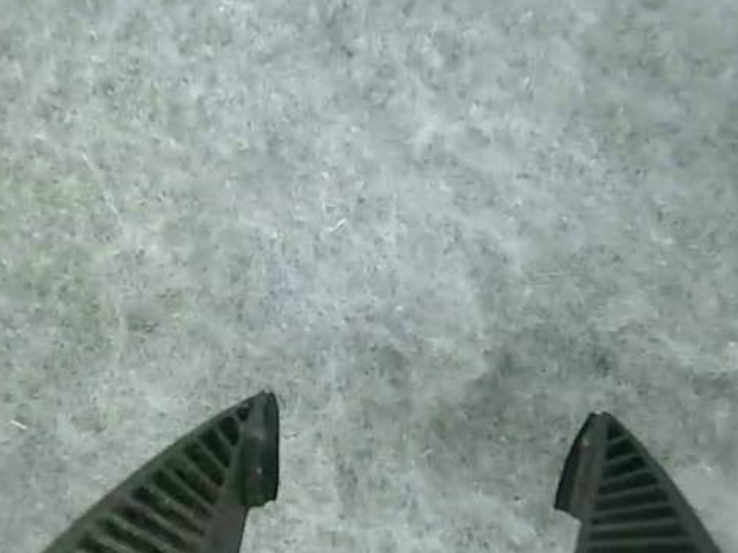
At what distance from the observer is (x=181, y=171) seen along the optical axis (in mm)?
180

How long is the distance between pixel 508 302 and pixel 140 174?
10.0 centimetres

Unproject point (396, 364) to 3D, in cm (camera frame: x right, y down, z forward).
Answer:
(0.7, 2.2, 17.3)

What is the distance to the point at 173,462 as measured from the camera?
0.107 m

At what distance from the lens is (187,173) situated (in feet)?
0.592

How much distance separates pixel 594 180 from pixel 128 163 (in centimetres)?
12.1

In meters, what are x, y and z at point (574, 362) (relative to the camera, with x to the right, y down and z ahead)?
(0.051, 0.022, 0.178)

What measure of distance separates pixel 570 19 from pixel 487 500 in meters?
0.129

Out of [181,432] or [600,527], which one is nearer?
[600,527]

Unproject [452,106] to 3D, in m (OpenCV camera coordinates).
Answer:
(0.022, -0.045, 0.188)

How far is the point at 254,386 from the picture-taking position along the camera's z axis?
0.171 meters

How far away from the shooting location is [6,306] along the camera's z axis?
0.171 metres

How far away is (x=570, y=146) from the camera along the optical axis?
0.189 meters

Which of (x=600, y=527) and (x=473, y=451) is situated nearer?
(x=600, y=527)

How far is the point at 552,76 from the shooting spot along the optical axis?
19.2cm

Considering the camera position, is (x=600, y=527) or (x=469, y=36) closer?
(x=600, y=527)

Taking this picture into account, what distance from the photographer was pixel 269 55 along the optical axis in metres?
0.187

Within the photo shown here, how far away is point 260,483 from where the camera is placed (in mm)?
116

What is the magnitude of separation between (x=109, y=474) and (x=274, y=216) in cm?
7.5

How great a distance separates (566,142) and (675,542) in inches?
4.63

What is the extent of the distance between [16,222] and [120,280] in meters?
0.030
